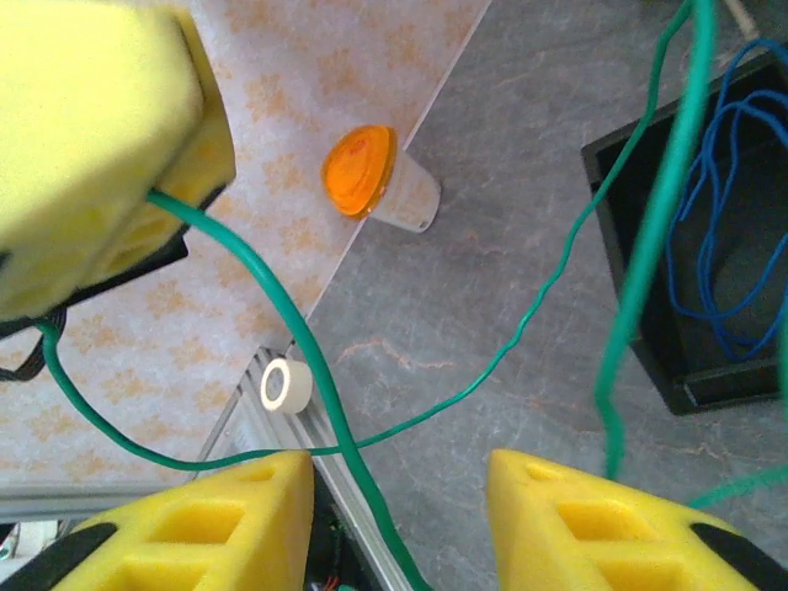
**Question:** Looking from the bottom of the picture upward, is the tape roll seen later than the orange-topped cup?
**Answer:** No.

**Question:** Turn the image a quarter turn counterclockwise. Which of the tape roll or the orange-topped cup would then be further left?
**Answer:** The orange-topped cup.

